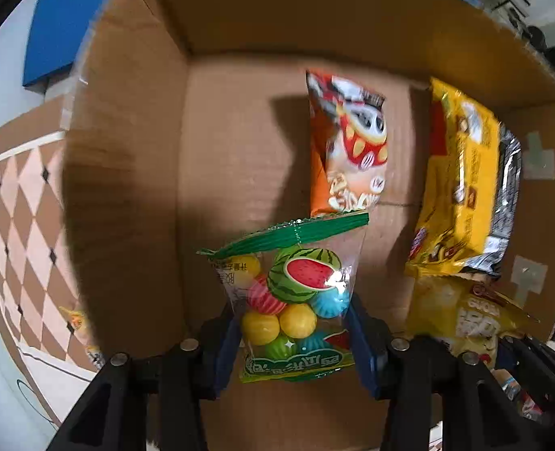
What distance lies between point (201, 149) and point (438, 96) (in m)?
0.18

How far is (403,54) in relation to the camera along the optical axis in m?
0.13

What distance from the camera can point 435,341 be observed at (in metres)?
0.09

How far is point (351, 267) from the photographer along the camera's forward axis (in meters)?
0.09

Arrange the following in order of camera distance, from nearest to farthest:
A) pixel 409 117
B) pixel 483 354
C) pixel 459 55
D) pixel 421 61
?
pixel 483 354, pixel 459 55, pixel 421 61, pixel 409 117

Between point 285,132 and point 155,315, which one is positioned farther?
point 285,132

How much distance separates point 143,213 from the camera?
0.393 ft

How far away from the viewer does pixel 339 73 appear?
0.513 feet

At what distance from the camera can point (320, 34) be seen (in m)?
0.13

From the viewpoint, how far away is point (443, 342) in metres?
0.09

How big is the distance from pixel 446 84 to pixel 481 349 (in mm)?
210

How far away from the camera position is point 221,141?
0.525 feet

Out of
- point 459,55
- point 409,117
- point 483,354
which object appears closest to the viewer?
point 483,354

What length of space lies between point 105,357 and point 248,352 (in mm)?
64

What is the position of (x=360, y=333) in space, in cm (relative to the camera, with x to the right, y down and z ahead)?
(2.8, 3.7, 7.6)

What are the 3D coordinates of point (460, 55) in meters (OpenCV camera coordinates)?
(0.128, -0.125, 0.107)

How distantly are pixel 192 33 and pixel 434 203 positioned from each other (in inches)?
8.42

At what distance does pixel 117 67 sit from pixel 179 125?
0.08m

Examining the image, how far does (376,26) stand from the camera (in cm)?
10.8

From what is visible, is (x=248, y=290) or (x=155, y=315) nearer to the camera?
(x=248, y=290)

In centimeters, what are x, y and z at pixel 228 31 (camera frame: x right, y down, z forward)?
(-3.5, -12.9, 12.5)

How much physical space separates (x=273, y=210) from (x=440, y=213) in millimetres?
124

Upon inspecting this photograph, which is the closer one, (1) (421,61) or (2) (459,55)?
(2) (459,55)
